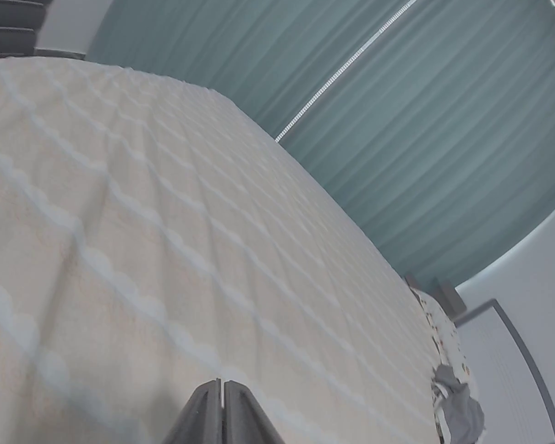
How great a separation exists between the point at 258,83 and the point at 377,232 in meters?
1.20

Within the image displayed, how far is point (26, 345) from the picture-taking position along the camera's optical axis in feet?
0.23

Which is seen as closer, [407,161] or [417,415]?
[417,415]

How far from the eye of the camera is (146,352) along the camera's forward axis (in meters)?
0.13

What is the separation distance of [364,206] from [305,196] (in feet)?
3.00

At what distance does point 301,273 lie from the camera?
14.86 inches

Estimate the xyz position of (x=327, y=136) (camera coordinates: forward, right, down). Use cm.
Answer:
(143.6, 30.8, -50.7)

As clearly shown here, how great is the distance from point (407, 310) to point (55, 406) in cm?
111.6

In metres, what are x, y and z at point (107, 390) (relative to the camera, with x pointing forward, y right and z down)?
(0.091, -0.094, 0.095)

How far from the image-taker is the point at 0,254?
85mm

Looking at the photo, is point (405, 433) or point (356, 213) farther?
point (356, 213)

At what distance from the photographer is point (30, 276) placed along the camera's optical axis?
3.68 inches

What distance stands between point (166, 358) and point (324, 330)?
24.2cm

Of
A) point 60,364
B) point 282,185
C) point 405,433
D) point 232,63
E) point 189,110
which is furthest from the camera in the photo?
point 232,63

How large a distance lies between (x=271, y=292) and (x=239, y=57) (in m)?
1.52

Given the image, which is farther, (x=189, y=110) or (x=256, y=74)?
(x=256, y=74)

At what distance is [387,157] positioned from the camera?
4.721 feet

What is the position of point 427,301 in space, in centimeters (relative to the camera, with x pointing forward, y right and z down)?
(133.4, 94.0, 44.1)

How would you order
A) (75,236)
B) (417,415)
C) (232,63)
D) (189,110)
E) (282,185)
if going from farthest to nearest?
(232,63) > (282,185) > (189,110) > (417,415) > (75,236)

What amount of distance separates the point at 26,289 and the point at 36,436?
0.281 ft

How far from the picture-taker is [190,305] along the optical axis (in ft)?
0.59

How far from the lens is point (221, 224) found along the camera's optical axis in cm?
29.9

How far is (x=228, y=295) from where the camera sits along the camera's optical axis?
0.22 metres
